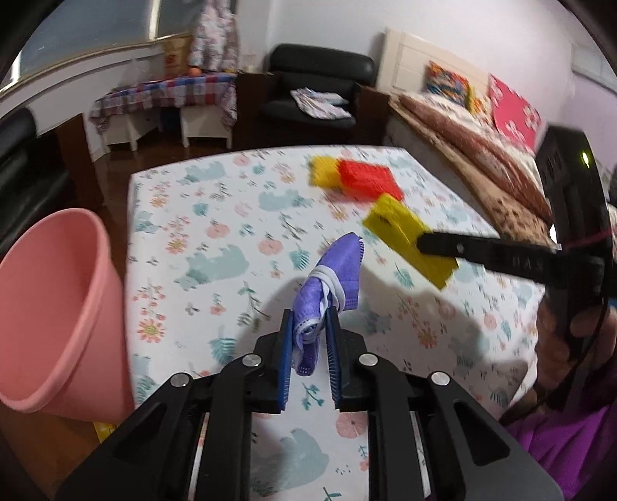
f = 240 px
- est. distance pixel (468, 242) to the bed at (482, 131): 82.8 cm.
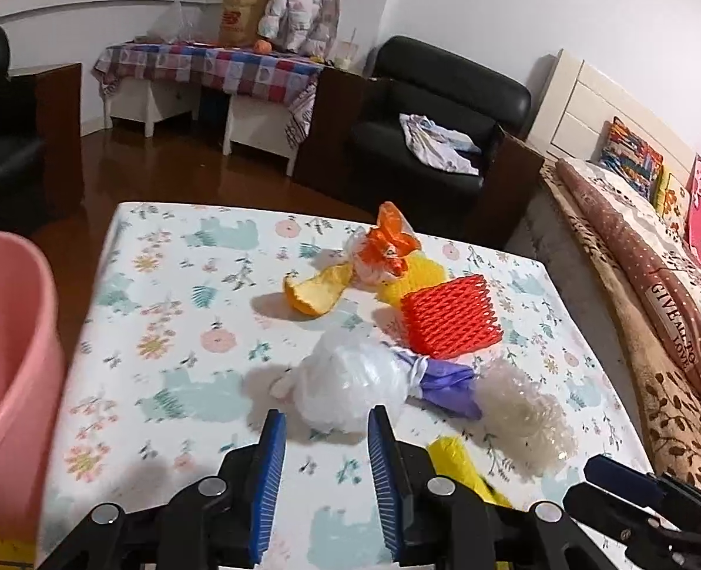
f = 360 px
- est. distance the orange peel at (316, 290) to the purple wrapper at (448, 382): 12.0 cm.
